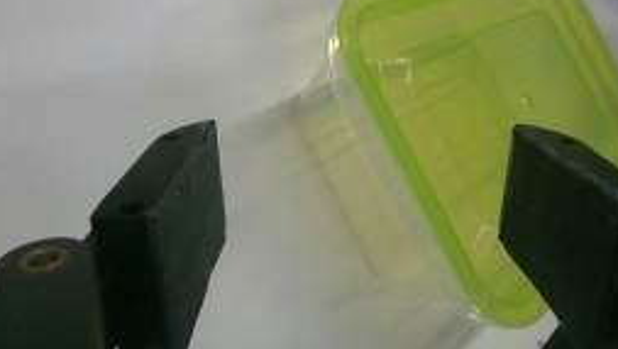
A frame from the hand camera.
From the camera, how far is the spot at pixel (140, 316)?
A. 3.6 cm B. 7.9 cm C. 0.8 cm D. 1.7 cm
B
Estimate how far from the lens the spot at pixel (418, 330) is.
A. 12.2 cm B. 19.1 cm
B
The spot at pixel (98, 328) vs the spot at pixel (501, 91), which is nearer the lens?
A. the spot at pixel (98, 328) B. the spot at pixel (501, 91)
A
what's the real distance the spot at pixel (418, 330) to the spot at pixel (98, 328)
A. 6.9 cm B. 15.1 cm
B
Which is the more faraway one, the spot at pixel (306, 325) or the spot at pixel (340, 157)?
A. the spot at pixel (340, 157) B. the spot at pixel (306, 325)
A
